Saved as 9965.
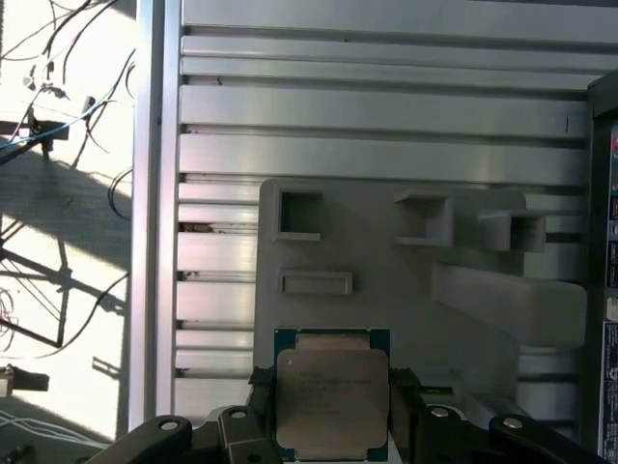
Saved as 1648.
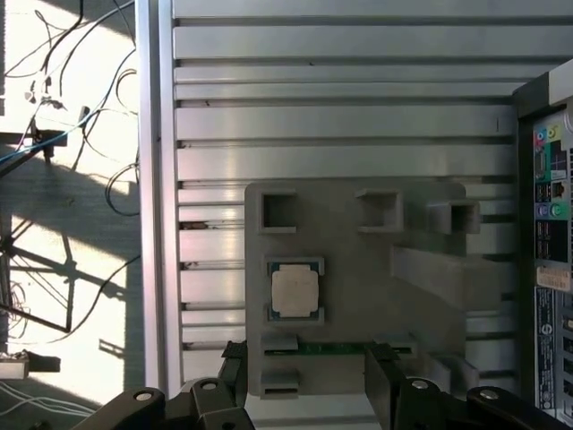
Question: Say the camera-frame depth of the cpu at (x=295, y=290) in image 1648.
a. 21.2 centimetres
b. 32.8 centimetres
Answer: b. 32.8 centimetres

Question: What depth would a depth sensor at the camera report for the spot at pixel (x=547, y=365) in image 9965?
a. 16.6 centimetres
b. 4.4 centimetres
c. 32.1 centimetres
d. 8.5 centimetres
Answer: c. 32.1 centimetres

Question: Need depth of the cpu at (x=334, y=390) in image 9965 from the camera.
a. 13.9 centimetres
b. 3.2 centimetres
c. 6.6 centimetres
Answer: a. 13.9 centimetres

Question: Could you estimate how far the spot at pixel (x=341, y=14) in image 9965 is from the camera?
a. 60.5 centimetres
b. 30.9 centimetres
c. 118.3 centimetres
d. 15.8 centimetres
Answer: b. 30.9 centimetres

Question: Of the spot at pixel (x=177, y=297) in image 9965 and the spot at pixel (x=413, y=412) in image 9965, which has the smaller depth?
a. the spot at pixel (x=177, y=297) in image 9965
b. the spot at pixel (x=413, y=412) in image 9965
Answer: b. the spot at pixel (x=413, y=412) in image 9965

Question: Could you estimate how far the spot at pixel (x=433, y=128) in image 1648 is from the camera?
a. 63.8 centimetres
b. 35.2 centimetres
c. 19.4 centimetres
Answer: b. 35.2 centimetres

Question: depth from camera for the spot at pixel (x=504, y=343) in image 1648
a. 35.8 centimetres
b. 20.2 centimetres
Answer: a. 35.8 centimetres

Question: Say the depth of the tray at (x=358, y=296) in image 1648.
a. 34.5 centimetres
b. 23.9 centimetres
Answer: a. 34.5 centimetres

